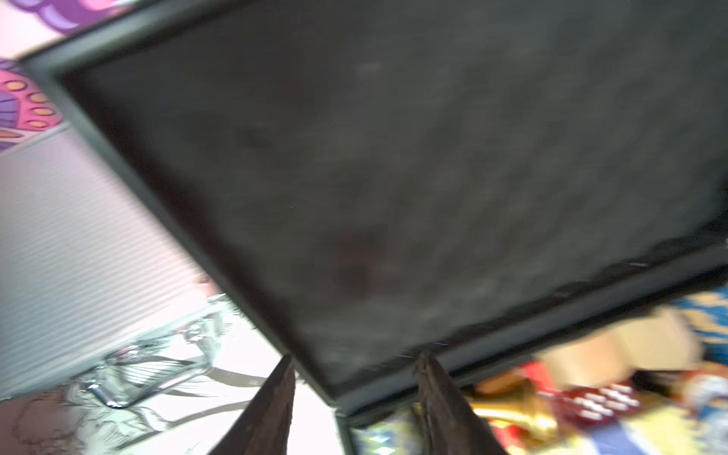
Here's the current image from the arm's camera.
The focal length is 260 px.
Q: What is the depth value of the case lid at (393, 177) (meters)?
A: 0.106
Q: Compared with pixel (378, 171), is pixel (178, 396) farther from the camera? Reply YES or NO.
A: YES
Q: Which one is less deep in the scene, pixel (318, 188) or pixel (223, 342)?
A: pixel (318, 188)
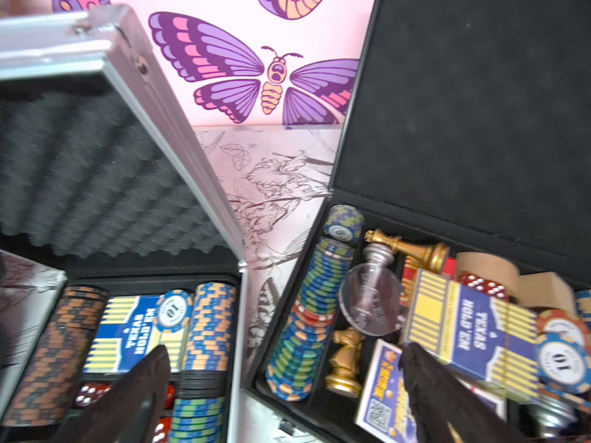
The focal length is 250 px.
Q: What is the depth value of pixel (553, 180) (meters)?
A: 0.243
Q: Compared with the silver case at (33, 54), is pixel (465, 132) farther from the camera? Reply YES or NO.
A: YES
Q: Which one is less deep in the scene, pixel (546, 38) or pixel (95, 190)?
A: pixel (95, 190)
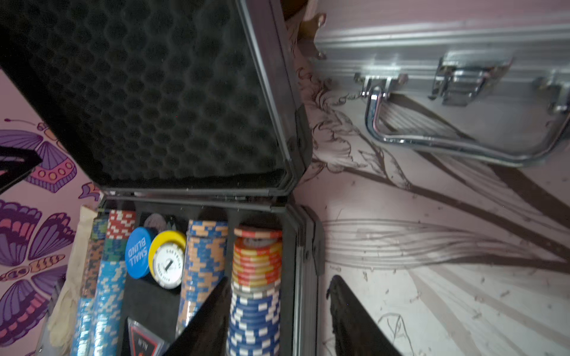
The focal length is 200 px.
Q: What is the depth value of the chip rows at (256, 277) (meters)?
A: 0.132
Q: Compared with pixel (191, 268), is pixel (134, 155) farther from the camera? Reply YES or NO.
A: YES
Q: Which one is less deep in the scene, pixel (245, 311) or pixel (53, 325)?
A: pixel (245, 311)
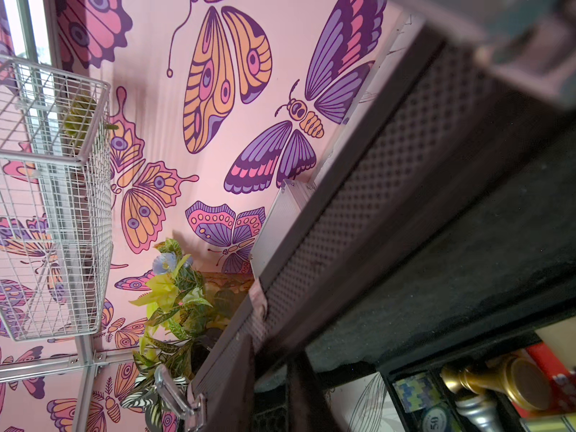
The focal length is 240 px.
Q: What is the depth value of pixel (153, 73) (meters)?
A: 0.302
Q: Compared with pixel (33, 250), is pixel (507, 310) farther from the camera? Reply YES or NO.
A: NO
Q: Which one is less deep in the scene, pixel (181, 325) or pixel (133, 60)?
A: pixel (133, 60)
